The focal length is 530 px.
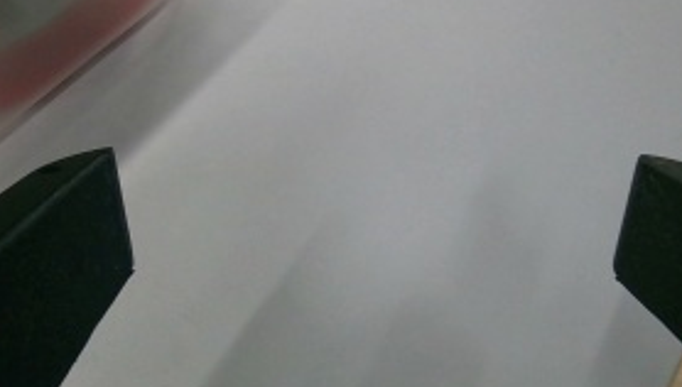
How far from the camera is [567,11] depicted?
0.585ft

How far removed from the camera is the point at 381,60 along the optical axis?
0.174 meters

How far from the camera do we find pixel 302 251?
14.3 centimetres

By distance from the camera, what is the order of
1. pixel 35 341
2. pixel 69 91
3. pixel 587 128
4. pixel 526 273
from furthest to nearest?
pixel 69 91, pixel 587 128, pixel 526 273, pixel 35 341

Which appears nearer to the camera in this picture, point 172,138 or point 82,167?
point 82,167

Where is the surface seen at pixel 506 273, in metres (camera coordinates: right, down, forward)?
(0.042, 0.020, 0.136)

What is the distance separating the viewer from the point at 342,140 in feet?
0.522

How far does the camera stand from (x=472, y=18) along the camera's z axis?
0.180m

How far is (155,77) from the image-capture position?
17.7 centimetres

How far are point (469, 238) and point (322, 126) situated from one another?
56 mm

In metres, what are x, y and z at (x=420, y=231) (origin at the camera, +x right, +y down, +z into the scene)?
(0.021, 0.010, 0.143)

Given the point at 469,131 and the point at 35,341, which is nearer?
the point at 35,341

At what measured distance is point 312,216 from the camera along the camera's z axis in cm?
14.7

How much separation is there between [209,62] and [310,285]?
8.7 centimetres

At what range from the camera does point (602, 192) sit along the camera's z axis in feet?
0.476

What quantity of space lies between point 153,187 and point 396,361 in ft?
0.279

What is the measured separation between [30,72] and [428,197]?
12.6 cm

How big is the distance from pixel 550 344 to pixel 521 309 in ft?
0.033

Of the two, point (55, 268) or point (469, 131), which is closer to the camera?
point (55, 268)

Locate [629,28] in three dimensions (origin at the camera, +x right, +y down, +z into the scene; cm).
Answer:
(9.4, -5.4, 17.3)

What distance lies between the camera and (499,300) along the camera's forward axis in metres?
0.132

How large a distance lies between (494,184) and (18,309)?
117 millimetres

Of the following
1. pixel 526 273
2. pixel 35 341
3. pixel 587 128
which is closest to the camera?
pixel 35 341
